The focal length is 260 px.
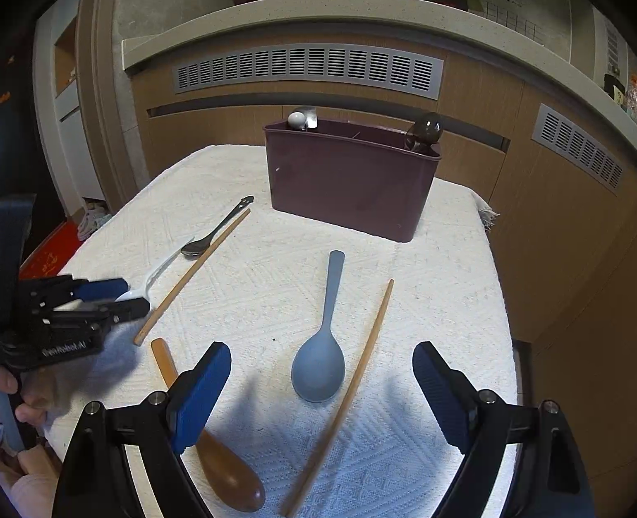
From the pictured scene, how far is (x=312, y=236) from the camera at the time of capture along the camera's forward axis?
0.275 m

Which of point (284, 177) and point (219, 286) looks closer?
point (219, 286)

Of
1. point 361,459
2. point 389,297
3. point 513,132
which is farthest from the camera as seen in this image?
point 513,132

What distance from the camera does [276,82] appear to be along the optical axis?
0.407 meters

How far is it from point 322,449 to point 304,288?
5.26 inches

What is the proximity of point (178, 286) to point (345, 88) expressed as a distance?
1.356ft

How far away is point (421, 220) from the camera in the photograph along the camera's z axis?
1.016ft

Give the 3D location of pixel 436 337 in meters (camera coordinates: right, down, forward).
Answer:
(0.096, 0.063, 0.186)

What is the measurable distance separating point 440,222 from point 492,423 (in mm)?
300

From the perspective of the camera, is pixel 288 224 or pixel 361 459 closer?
pixel 361 459

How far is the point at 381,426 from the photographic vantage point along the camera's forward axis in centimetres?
13.5

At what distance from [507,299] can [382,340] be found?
57.7 cm

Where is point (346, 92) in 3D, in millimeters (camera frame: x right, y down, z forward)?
(49, -301, 387)

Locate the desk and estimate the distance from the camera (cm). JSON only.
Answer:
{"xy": [447, 258], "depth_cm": 25.8}

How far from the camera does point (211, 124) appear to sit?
0.506 meters

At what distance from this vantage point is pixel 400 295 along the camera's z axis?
0.715ft

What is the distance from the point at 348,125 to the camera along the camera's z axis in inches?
10.97

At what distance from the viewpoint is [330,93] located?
39.6 centimetres
